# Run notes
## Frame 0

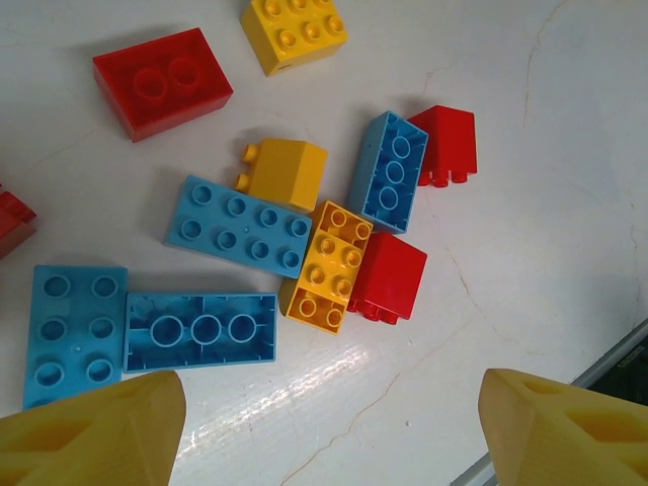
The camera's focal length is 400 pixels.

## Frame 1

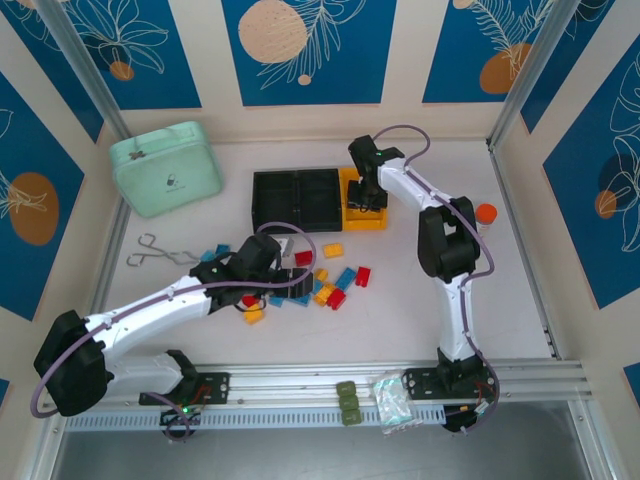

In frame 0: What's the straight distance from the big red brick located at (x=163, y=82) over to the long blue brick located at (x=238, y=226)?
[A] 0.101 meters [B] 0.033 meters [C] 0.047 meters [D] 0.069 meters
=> [D]
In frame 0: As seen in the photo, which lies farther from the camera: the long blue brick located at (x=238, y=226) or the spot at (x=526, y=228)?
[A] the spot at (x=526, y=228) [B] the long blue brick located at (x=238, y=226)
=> [A]
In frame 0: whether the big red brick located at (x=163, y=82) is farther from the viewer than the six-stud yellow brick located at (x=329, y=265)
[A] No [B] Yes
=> [A]
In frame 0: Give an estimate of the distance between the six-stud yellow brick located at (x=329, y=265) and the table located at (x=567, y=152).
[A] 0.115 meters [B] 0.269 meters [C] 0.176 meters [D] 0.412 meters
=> [B]
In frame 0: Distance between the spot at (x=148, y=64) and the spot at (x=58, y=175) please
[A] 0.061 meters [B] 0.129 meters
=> [A]
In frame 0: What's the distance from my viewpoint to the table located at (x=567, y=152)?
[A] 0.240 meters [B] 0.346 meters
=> [B]
